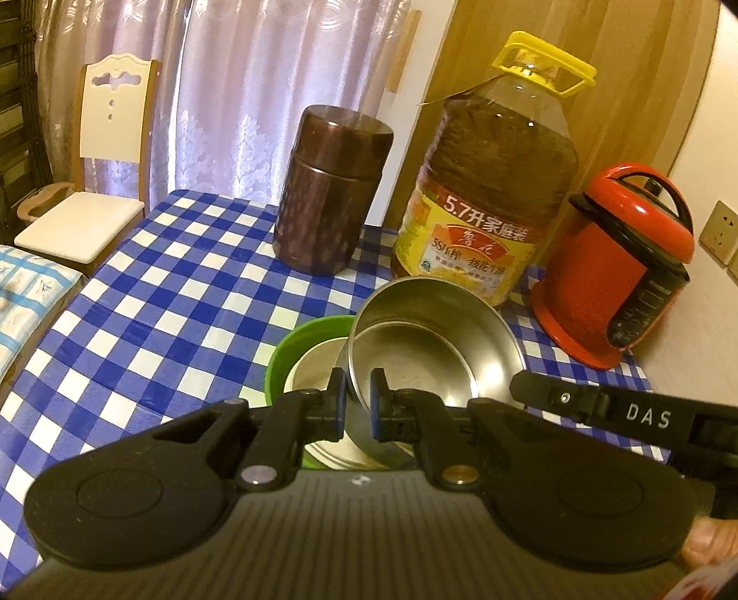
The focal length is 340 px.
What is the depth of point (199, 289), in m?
0.36
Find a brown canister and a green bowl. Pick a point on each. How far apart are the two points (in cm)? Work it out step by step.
Brown canister: pixel (330, 194), depth ~ 37.6 cm
Green bowl: pixel (295, 341), depth ~ 25.2 cm
Difference in the image plane ~ 14.8 cm
Depth difference = 37.6 - 25.2 = 12.4 cm
Distance = sqrt(difference in the image plane**2 + depth difference**2) = sqrt(14.8**2 + 12.4**2) = 19.3 cm
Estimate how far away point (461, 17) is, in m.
0.33
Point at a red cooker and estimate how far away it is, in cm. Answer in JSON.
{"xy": [618, 276], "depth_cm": 34.8}
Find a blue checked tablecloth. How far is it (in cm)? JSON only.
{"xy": [175, 295], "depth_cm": 33.8}
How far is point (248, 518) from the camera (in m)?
0.05
